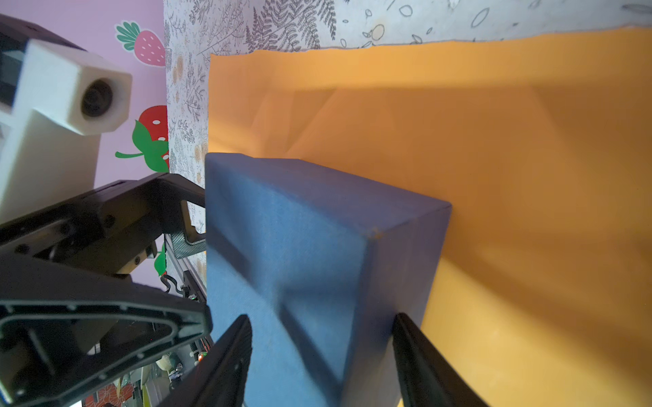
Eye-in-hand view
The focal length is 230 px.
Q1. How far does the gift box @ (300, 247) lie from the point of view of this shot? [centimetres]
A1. 8.6

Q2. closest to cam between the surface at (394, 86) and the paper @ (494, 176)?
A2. paper @ (494, 176)

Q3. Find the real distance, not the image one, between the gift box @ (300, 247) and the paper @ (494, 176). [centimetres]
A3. 9.0

